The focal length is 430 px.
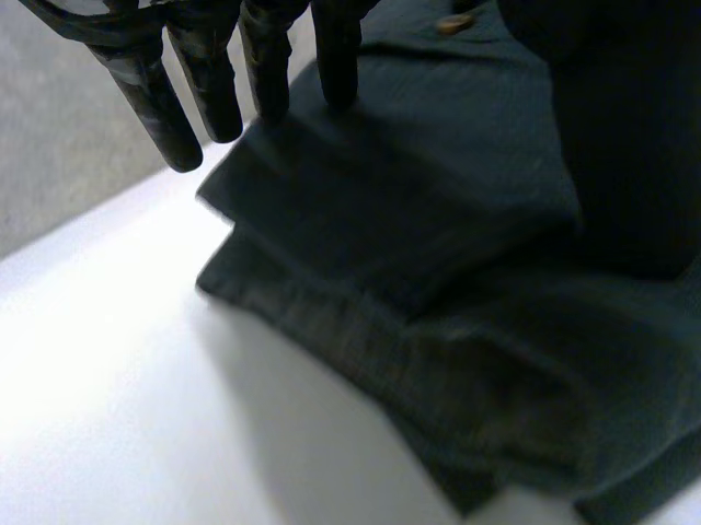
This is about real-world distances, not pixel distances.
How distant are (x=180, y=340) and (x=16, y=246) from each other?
0.336 meters

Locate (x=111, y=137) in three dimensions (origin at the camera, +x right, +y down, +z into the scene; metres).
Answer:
(-0.286, -0.154, 0.507)

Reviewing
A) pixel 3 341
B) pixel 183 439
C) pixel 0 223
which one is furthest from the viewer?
pixel 0 223

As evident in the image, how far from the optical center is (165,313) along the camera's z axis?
1.028 ft

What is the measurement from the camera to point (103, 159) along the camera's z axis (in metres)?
0.510

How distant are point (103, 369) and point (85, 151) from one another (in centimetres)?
32.7

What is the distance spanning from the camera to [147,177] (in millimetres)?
538

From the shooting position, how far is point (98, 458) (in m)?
0.243

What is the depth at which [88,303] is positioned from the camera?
0.341 meters

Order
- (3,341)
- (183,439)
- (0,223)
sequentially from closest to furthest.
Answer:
(183,439), (3,341), (0,223)

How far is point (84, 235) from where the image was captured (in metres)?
0.442

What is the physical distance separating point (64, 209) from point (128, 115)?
0.135m

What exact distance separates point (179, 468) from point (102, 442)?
2.27 inches

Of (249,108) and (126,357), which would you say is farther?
(249,108)

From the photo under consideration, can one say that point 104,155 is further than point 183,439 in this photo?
Yes

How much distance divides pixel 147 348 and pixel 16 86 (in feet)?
1.181

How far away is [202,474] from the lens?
0.735 ft

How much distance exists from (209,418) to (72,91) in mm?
431

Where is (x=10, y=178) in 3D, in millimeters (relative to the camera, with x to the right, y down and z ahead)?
(-374, -96, 467)

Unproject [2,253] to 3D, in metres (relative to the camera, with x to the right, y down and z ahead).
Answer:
(-0.392, -0.015, 0.479)

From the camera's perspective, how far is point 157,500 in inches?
8.64

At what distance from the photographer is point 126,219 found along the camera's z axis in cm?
44.2

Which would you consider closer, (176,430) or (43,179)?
(176,430)
